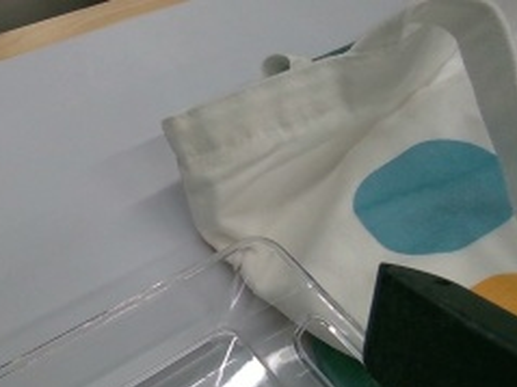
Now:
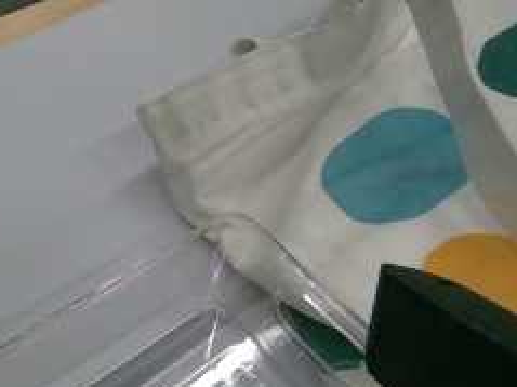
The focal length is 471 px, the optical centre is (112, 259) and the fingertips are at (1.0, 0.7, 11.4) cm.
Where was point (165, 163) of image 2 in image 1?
[188, 179]
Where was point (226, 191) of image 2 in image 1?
[250, 212]
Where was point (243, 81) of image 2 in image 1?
[278, 99]
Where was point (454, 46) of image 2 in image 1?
[505, 80]
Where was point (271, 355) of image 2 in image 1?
out of view
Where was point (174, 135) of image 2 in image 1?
[201, 149]
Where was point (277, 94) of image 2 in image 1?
[312, 116]
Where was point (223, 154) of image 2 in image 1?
[252, 173]
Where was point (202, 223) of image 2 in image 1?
[224, 246]
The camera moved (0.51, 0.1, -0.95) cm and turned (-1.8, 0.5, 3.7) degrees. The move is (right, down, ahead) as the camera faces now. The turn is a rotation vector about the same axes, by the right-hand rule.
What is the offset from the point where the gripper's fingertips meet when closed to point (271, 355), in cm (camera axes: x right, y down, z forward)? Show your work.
In image 1: out of view, so can't triangulate
Depth by eye ≈ 23.9 cm
Right of the camera = (x - centre x) · depth / focal length = (271 - 112) · 23.9 / 471 = 8.1 cm
Down from the camera = (y - centre y) · depth / focal length = (355 - 259) · 23.9 / 471 = 4.9 cm
From the fingertips = (right, down, depth) - fingertips = (8.1, 4.9, 23.9) - (1.0, 0.7, 11.4) = (7.1, 4.2, 12.5) cm
Would closing now pinch that exact spot? no
